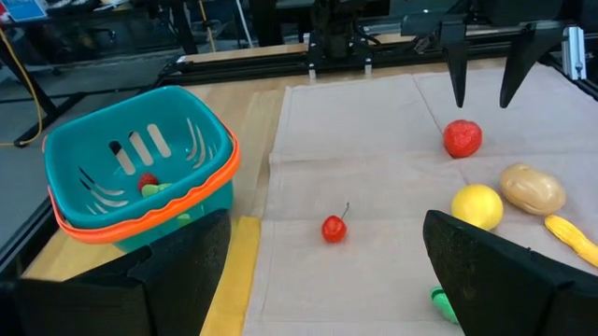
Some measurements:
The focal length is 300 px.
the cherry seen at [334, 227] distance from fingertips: 18.9cm
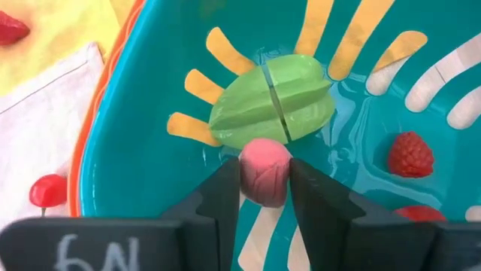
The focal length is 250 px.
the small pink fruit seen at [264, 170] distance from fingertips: 0.8cm
